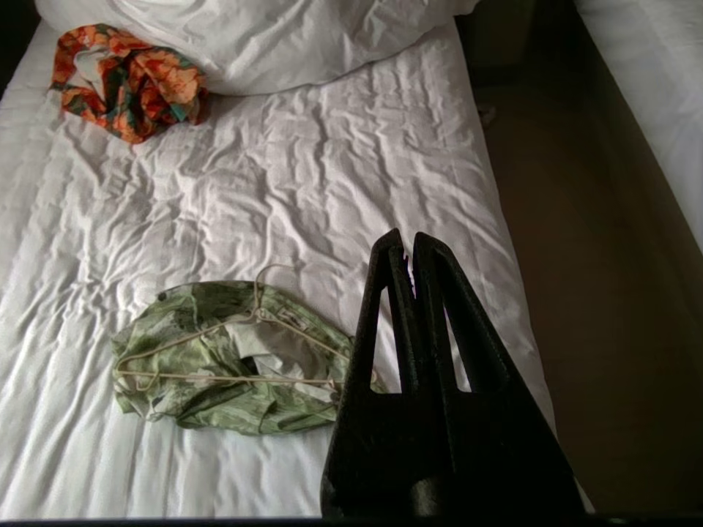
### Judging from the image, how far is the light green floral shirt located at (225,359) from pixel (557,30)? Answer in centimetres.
187

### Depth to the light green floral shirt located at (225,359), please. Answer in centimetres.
75

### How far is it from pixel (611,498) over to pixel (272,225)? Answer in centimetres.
108

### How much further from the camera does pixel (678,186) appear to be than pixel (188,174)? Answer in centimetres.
16

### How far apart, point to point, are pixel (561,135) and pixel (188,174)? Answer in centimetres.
147

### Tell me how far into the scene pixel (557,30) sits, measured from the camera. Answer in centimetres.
185

